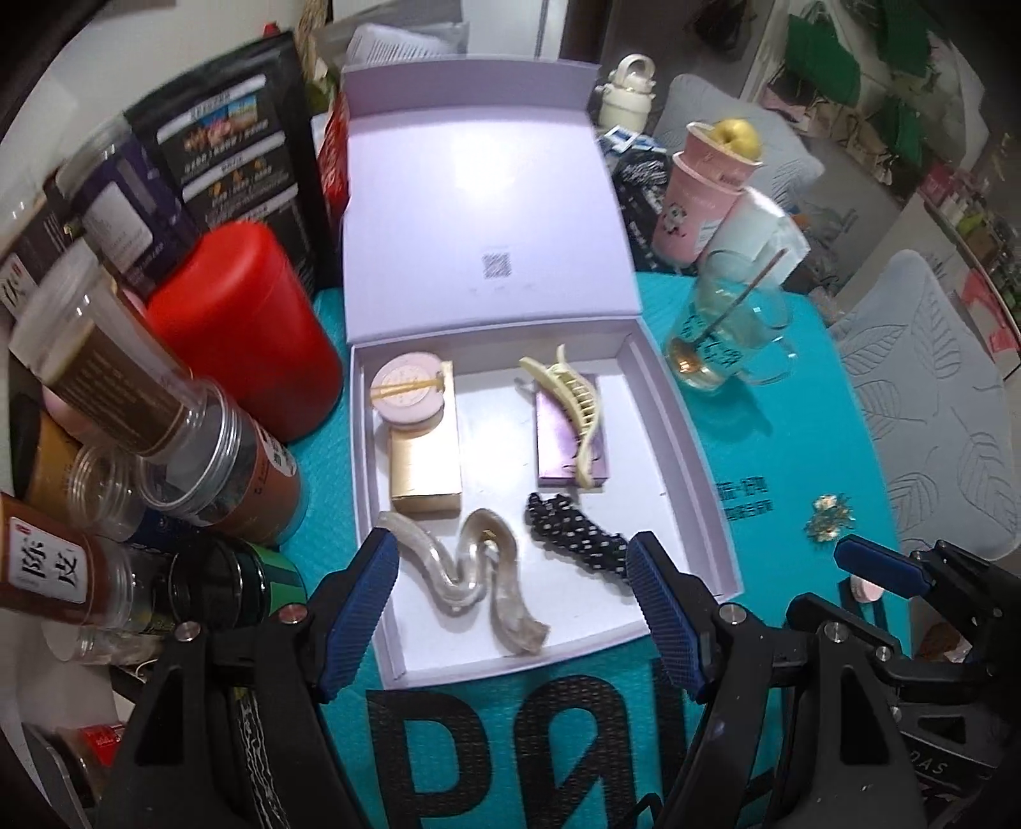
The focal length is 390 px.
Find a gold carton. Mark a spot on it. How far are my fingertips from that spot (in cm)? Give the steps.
Where the fingertips would meet: at (507, 533), depth: about 13.1 cm
Gold carton: at (423, 456), depth: about 23.9 cm
Ahead = object depth - fingertip depth = 23.9 - 13.1 = 10.8 cm
Right of the fingertips: about -5.3 cm
Down from the fingertips: about -2.0 cm
Distance = sqrt(ahead^2 + right^2 + down^2) = sqrt(10.8^2 + (-5.3)^2 + (-2.0)^2) = 12.2 cm
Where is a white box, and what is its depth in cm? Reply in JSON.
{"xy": [476, 159], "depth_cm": 26.1}
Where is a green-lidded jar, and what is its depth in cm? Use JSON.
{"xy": [224, 583], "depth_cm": 15.9}
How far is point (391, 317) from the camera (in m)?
0.25
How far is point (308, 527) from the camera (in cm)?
25.1
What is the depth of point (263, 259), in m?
0.17
